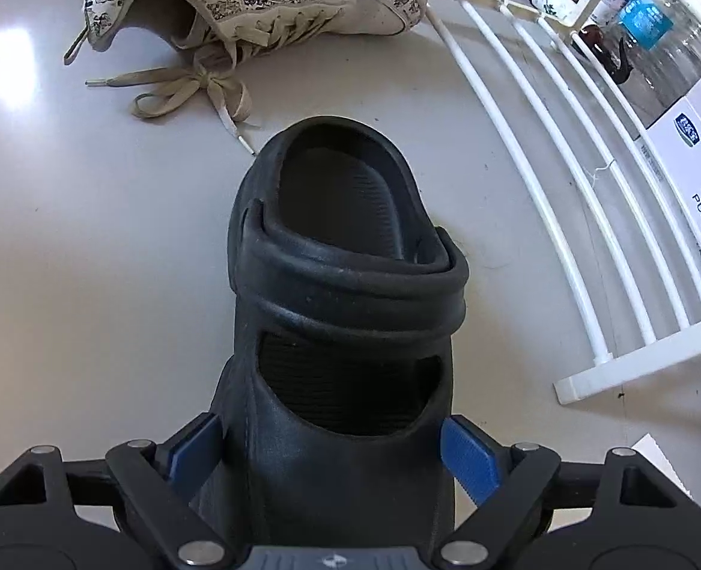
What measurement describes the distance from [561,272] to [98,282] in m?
0.319

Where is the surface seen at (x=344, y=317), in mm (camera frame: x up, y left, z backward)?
(-9, 2, -119)

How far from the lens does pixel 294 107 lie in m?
0.306

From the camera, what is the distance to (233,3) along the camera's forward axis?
0.240 meters

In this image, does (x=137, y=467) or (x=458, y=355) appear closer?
(x=137, y=467)

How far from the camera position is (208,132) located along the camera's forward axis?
10.90 inches

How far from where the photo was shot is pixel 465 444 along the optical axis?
0.110 m

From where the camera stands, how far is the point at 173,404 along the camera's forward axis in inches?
8.06

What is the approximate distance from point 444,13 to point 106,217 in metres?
0.421

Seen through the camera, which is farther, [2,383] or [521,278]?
[521,278]

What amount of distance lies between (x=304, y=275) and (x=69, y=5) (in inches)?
15.86

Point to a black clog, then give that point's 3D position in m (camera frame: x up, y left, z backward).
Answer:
[341,282], at (0.001, 0.002, -0.121)

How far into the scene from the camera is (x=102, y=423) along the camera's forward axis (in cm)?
18.9

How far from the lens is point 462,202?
31.6cm

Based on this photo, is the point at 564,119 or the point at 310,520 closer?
the point at 310,520

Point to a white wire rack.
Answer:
(538, 196)

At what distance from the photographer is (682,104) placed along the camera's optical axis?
36.3cm

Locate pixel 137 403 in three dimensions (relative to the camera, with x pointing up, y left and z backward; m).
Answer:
(-0.058, 0.107, -0.199)

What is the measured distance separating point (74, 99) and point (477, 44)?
39.5cm
